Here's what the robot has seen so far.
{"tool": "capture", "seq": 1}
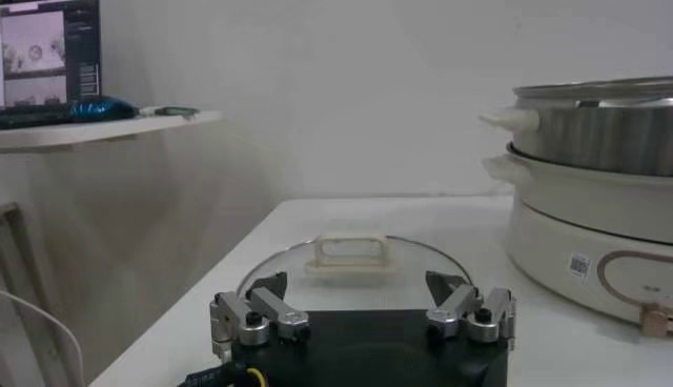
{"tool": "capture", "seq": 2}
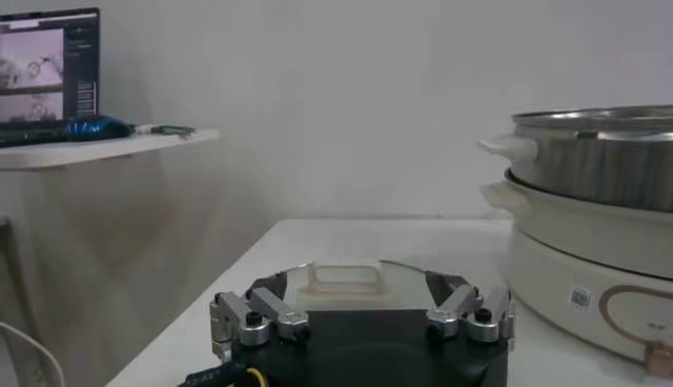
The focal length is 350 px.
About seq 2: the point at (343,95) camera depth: 0.706m
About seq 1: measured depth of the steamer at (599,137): 0.296m
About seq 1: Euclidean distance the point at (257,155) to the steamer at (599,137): 0.641m
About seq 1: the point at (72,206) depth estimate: 0.912m
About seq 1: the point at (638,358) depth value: 0.287m
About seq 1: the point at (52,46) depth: 0.709m
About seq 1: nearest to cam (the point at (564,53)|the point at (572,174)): the point at (572,174)
